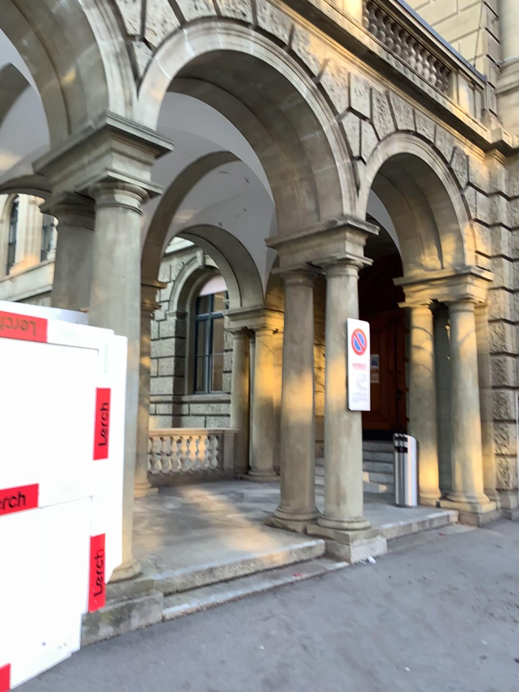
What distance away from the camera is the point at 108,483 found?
4.07 metres

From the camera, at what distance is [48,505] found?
3.55 metres

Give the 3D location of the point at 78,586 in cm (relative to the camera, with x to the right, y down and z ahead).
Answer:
(-119, 164, 380)

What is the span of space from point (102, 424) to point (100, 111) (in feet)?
8.11

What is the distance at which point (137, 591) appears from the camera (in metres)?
4.17

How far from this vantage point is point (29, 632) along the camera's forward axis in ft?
11.2

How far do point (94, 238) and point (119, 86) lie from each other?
48.2 inches

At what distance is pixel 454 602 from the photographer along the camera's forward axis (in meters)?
4.57

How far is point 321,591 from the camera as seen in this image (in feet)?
15.8

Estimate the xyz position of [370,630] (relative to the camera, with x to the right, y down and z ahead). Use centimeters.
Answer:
(79, 205, 405)

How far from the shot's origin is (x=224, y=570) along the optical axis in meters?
4.86

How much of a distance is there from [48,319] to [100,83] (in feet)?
6.86

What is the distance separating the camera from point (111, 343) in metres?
4.09

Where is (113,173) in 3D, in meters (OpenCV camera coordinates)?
(-1.12, -1.28, 4.45)

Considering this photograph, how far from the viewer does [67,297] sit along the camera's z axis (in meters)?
4.79

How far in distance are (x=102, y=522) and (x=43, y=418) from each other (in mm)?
951

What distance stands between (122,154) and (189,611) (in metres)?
3.54
